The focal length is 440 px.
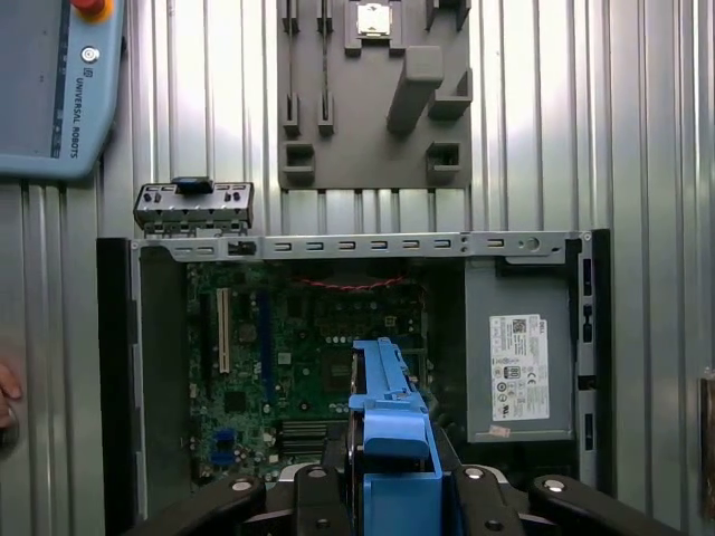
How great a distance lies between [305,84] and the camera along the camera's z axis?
463 millimetres

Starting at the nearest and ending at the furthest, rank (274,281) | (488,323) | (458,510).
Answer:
(458,510), (488,323), (274,281)

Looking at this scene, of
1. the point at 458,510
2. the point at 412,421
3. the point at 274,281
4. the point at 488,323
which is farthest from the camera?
the point at 274,281

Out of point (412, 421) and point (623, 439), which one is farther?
point (623, 439)

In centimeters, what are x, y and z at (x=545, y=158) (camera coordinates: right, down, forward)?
(20.6, -12.7, 48.0)

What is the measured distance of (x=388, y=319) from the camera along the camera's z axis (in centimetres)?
45.3

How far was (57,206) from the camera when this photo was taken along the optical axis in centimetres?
46.7

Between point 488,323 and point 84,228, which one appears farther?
point 84,228

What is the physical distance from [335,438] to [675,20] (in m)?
0.599

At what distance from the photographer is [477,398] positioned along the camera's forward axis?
32.3 cm

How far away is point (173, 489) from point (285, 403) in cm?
12.7

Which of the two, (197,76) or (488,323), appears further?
(197,76)

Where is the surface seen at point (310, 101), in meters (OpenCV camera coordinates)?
(-0.050, -0.182, 0.464)

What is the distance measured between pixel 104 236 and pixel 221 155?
15.2 cm

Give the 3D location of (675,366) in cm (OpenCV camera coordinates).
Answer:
(35.2, 10.3, 48.4)

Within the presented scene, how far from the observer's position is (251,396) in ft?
1.506

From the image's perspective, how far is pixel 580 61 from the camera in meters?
0.481

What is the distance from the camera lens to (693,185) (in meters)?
0.484

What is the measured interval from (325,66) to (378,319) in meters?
0.269

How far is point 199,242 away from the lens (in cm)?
30.2

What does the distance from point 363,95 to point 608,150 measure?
0.275m

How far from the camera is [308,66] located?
18.27 inches

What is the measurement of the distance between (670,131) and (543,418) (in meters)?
0.373
